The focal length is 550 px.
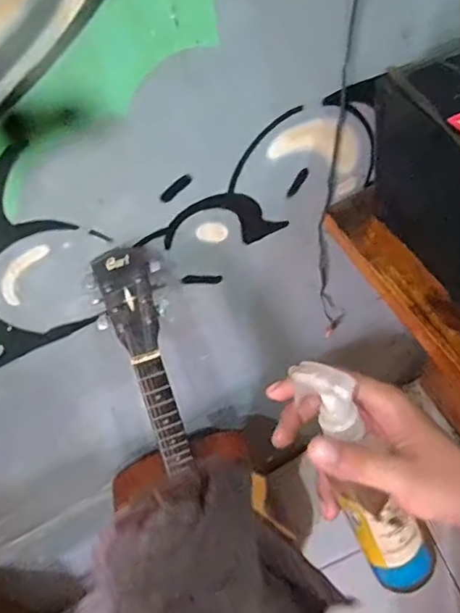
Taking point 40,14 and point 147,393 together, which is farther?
point 147,393

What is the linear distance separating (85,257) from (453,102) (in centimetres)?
56.6

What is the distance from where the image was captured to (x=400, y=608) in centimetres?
142.5

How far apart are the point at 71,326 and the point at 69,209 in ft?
0.722

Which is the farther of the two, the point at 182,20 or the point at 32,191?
the point at 32,191

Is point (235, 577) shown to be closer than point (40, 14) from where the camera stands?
Yes

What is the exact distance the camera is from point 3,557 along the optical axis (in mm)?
1318

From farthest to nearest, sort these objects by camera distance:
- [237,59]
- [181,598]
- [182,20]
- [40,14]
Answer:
[237,59]
[182,20]
[40,14]
[181,598]

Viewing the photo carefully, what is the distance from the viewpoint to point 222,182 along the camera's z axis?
2.827 ft

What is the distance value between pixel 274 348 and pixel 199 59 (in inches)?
27.79

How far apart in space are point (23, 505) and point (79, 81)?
34.64 inches

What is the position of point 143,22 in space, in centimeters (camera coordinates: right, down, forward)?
(-10.2, -33.4, 62.5)

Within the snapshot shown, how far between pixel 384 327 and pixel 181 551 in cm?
123.0

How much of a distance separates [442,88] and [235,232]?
0.412m

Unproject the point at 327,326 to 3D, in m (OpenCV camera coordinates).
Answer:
(0.234, 0.040, 1.309)

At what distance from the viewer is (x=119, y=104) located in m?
0.687

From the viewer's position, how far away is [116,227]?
2.691 feet

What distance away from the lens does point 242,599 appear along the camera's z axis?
38.0 centimetres

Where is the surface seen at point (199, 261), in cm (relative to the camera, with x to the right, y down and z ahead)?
(-4.8, -8.2, 95.1)

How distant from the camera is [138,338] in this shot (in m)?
0.889

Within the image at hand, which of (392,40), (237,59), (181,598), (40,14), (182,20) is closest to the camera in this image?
(181,598)

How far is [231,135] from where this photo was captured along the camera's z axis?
79.9cm

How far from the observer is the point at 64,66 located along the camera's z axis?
629mm
